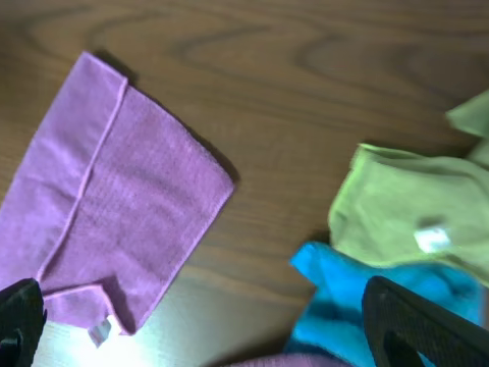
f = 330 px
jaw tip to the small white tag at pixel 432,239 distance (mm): 274
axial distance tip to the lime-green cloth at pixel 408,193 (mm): 181
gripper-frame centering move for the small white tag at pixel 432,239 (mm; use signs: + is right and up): [+200, -90]
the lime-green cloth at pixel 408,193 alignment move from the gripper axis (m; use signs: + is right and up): [+0.179, -0.054]
